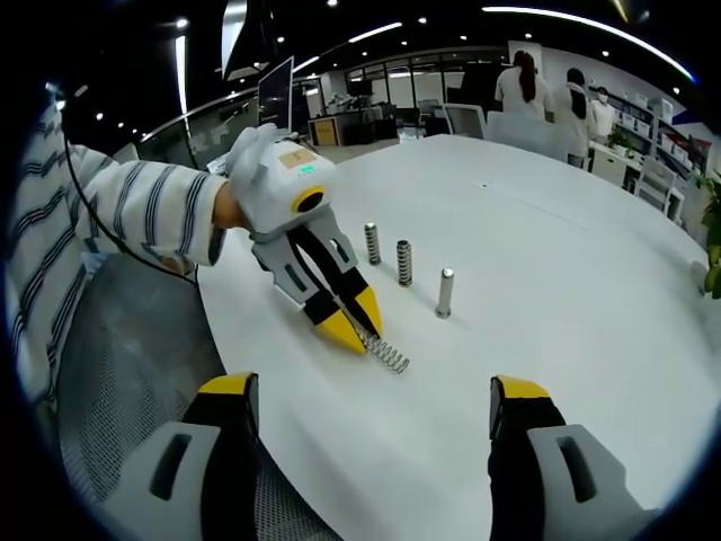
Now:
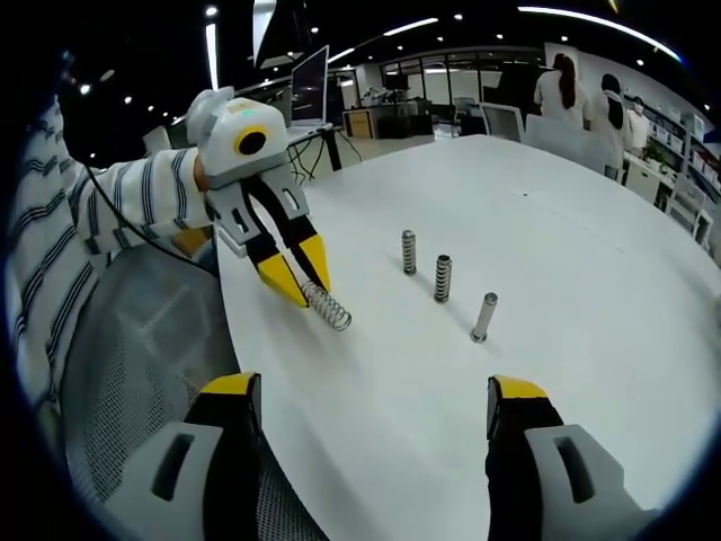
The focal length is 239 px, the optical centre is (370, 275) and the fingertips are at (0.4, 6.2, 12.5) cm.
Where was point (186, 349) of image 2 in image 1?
[172, 352]
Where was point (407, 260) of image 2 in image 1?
[371, 251]
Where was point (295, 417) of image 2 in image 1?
[289, 418]
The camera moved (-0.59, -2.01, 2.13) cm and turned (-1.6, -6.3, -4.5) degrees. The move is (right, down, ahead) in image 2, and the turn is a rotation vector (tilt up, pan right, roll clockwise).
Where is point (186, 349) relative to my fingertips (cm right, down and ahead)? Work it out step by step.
Match in image 1: (172, 352)
Lens distortion: too large to triangulate
Depth ≈ 22.0 cm
Right of the camera ≈ -22.6 cm
Down from the camera ≈ 9.1 cm
Offset = (right, down, depth) - fingertips = (-22.6, 9.1, 22.0) - (0.4, 6.2, 12.5) = (-23.0, 2.9, 9.5) cm
Would the fingertips close on that exact spot? no
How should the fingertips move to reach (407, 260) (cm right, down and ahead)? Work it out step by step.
Match in image 1: (371, 251)
Lens distortion: small
With the camera's turn undone = (371, 251) rotated by (1.6, 6.3, 4.5) degrees = (400, 245)
Parallax in y = 245 - 260 = -15 px
Pixels from centre = 245 - 275 = -30 px
Depth = (focal length * move down - pixels from centre * move ahead) / parallax = (239 * (-2.01) - (-30) * 2.13) / (-15) = (-480.39 - (-63.9)) / (-15) = -416.49 / (-15) = 27.8 cm
Right of the camera = (x - centre x) * depth / focal length = (407 - 370) * 27.8 / 239 = 4.3 cm
Down from the camera = (y - centre y) * depth / focal length = (260 - 275) * 27.8 / 239 = -1.7 cm
Offset = (right, down, depth) - fingertips = (4.3, -1.7, 27.8) - (0.4, 6.2, 12.5) = (3.9, -7.9, 15.3) cm
Would the fingertips close on that exact spot? no
